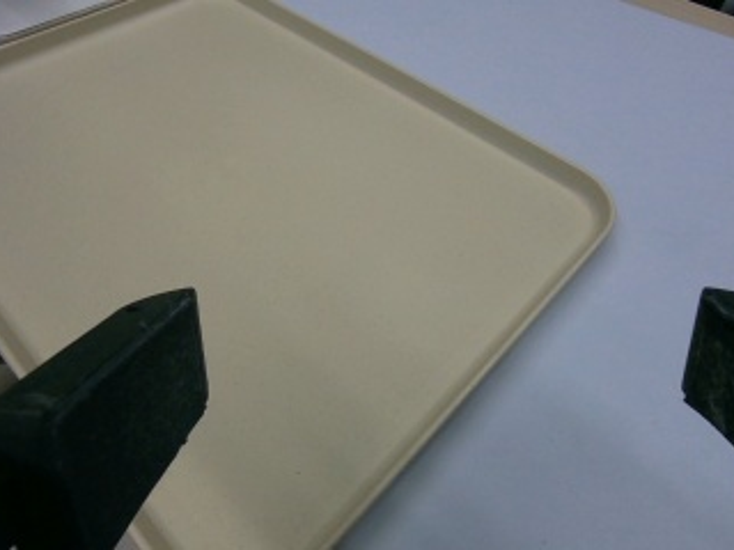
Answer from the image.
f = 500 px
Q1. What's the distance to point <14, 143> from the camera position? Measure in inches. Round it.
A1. 12in.

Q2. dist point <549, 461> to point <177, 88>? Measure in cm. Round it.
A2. 32cm.

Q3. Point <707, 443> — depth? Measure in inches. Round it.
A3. 8in.

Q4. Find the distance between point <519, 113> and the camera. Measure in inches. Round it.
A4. 13in.

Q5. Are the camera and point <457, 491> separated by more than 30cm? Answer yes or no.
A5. No.

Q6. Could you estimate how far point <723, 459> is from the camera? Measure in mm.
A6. 188mm.

